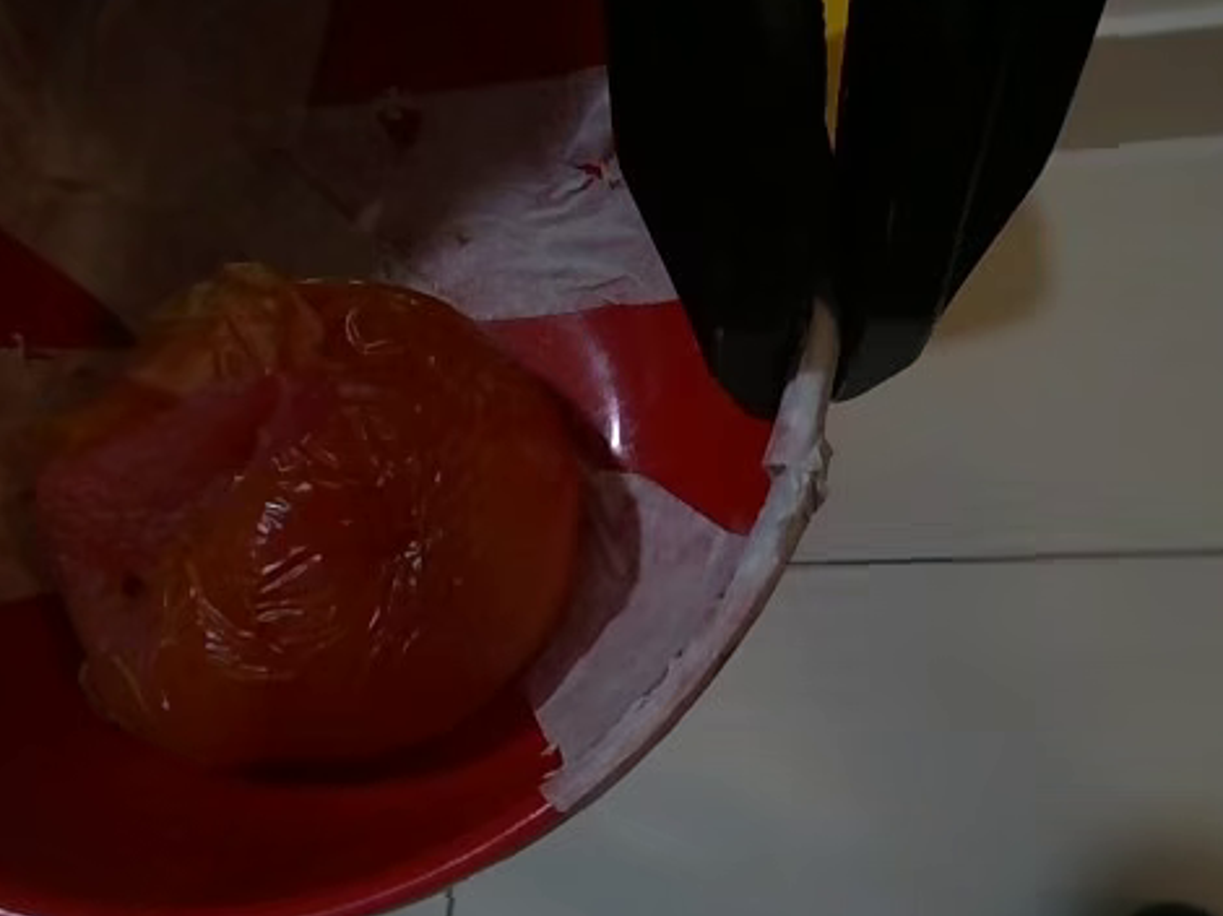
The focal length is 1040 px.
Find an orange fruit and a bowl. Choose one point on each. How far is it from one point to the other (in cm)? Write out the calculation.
Orange fruit: at (313, 552), depth ≈ 12.0 cm
Bowl: at (212, 758), depth ≈ 12.6 cm
Difference across the image ≈ 2.9 cm
Depth difference = 12.6 - 12.0 = 0.6 cm
Straight-line distance = sqrt(difference across the image^2 + depth difference^2) = sqrt(2.9^2 + 0.6^2) = 3.0 cm
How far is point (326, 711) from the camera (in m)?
0.123
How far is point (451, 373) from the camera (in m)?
0.133
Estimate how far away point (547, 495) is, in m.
0.135
